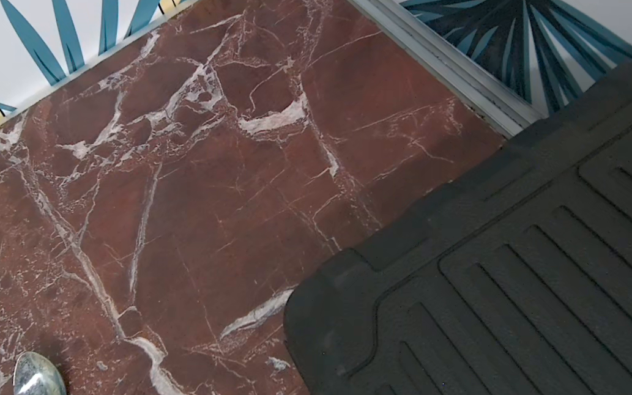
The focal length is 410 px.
Prompt: So how far away from us is the spot at pixel [95, 210] in this picture?
A. 0.217 m
B. 0.136 m
C. 0.346 m
Response: C

Prompt: Please determine how far apart the spot at pixel [212, 57] and the spot at pixel [410, 385] are.
A. 0.065 m
B. 0.113 m
C. 0.334 m
D. 0.194 m
Response: C

Prompt: I'd like the distance from the camera to the spot at pixel [0, 21].
A. 0.954 m
B. 0.367 m
C. 0.592 m
Response: B

Prompt: closer one? the spot at pixel [39, 254] / the spot at pixel [410, 385]
A. the spot at pixel [410, 385]
B. the spot at pixel [39, 254]
Response: A

Prompt: Where along the depth axis is the spot at pixel [360, 176], counting from the camera?
A. 0.171 m
B. 0.337 m
Response: B

Prompt: how far away is the spot at pixel [212, 57] from the camera in this shot
A. 0.252 m
B. 0.155 m
C. 0.409 m
D. 0.095 m
Response: C

